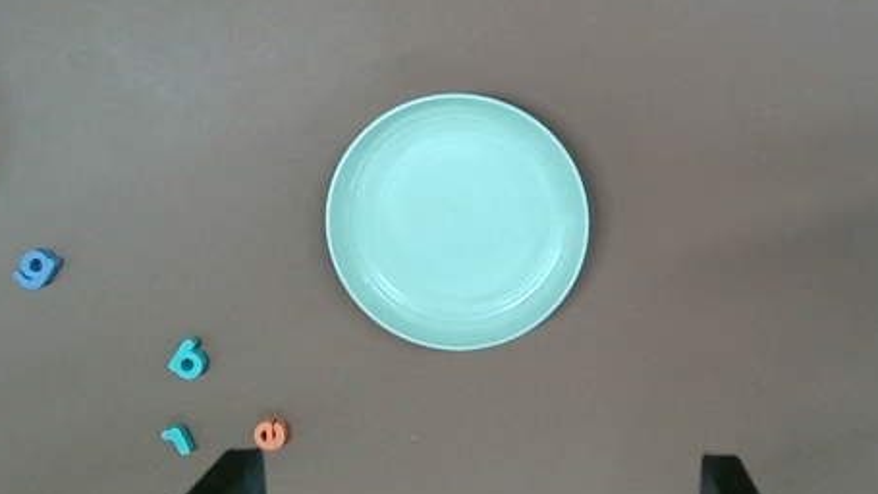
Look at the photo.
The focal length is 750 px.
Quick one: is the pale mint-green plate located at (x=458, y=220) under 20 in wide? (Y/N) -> Y
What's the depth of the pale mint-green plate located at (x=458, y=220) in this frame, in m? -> 0.583 m
